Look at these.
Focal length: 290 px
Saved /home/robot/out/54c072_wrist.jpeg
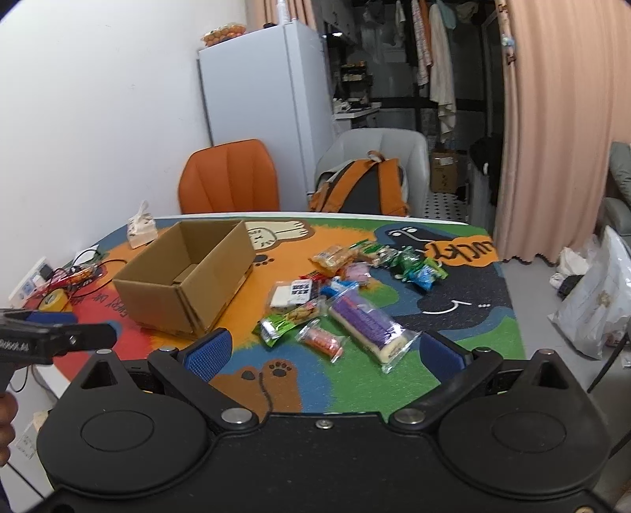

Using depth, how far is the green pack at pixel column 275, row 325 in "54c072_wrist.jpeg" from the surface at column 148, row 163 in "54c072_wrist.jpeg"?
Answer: 105.6 centimeters
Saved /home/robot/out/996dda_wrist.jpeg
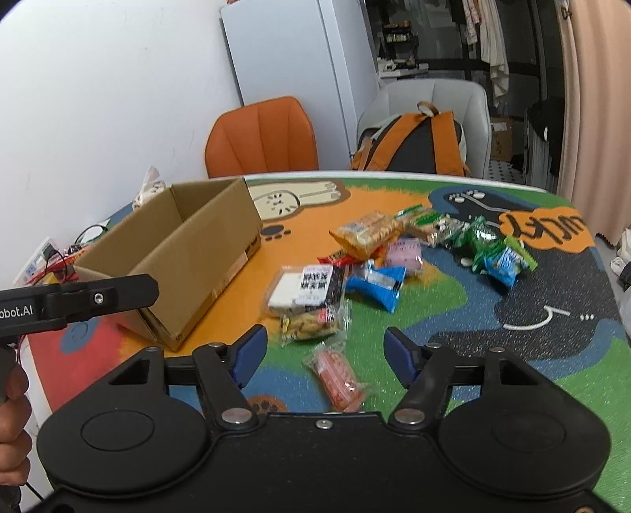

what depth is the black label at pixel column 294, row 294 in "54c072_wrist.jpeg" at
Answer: 41.8 centimeters
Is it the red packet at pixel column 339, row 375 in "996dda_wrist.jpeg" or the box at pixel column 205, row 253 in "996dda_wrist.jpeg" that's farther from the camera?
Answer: the box
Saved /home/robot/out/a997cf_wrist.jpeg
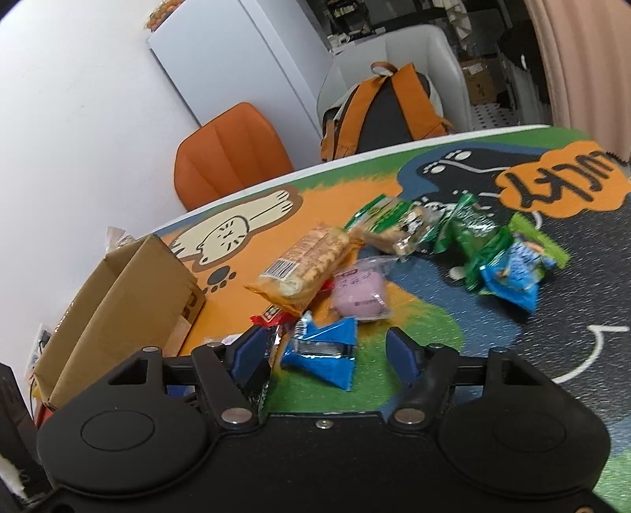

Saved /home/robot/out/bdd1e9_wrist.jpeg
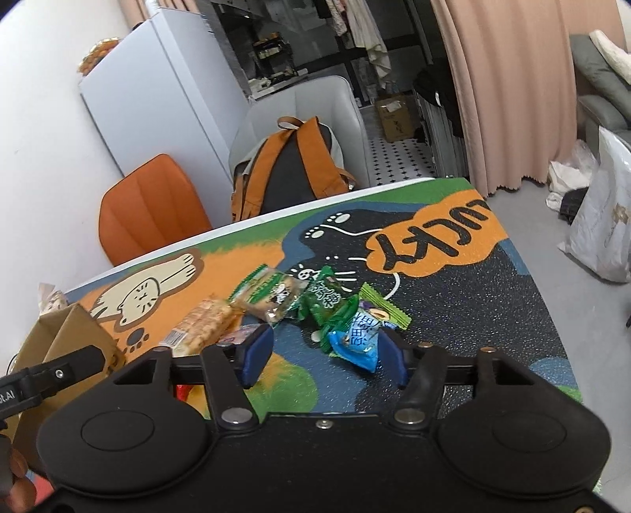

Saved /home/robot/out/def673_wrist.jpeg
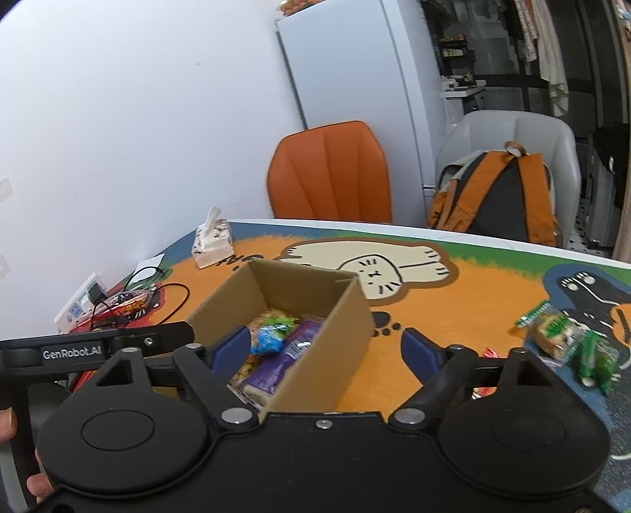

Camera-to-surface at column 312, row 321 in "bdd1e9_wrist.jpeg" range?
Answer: 25.3 centimeters
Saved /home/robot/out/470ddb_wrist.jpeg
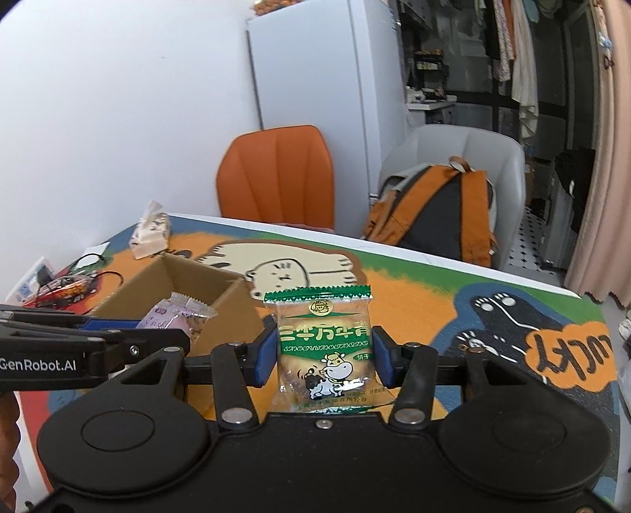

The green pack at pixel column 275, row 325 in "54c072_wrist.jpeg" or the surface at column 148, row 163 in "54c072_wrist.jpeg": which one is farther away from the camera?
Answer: the surface at column 148, row 163 in "54c072_wrist.jpeg"
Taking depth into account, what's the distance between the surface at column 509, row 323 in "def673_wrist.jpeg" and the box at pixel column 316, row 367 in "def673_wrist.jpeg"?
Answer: 23.5 centimeters
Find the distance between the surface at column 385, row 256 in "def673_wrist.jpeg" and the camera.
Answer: 48.2 centimeters
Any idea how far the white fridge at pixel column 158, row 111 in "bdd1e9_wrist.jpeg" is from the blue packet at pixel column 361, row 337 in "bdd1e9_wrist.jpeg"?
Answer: 113.4 centimeters
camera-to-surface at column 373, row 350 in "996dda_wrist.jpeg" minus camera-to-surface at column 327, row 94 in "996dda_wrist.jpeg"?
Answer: -81.2 centimeters
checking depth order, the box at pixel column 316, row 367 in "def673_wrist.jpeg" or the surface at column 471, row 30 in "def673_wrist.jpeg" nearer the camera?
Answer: the box at pixel column 316, row 367 in "def673_wrist.jpeg"
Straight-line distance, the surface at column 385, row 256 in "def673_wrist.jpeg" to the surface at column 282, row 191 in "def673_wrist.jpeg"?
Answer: 73.1 centimeters
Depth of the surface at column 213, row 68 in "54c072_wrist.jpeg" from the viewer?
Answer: 113.1 centimeters
